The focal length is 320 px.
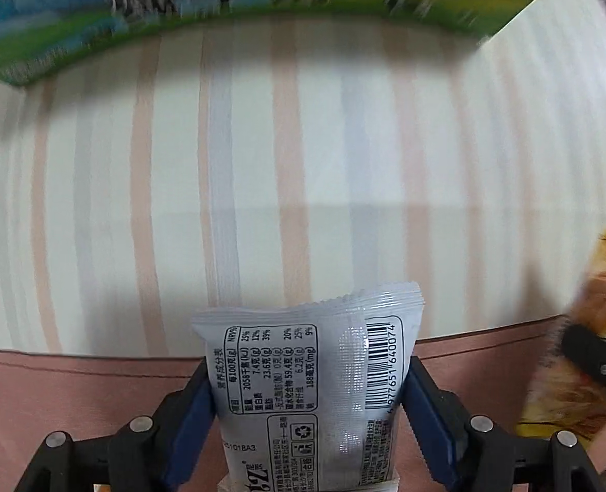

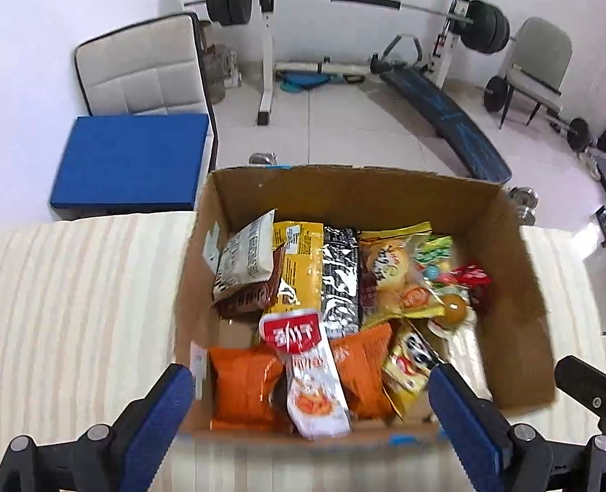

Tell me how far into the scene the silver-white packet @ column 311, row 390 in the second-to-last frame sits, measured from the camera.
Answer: Its depth is about 4 in.
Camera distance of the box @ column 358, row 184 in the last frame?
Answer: Looks like 13 in.
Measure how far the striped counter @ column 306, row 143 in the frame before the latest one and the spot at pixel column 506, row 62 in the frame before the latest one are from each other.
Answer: About 6 in apart.
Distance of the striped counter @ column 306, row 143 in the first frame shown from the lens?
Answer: Close to 5 in.
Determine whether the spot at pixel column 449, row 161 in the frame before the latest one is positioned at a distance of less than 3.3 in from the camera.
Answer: no
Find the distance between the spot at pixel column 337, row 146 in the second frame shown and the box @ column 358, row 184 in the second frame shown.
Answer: Approximately 50 in.
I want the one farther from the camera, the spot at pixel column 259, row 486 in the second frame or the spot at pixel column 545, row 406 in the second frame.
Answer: The spot at pixel column 259, row 486 in the second frame sits farther back.
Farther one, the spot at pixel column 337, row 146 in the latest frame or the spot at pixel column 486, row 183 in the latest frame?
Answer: The spot at pixel column 337, row 146 in the latest frame is deeper.
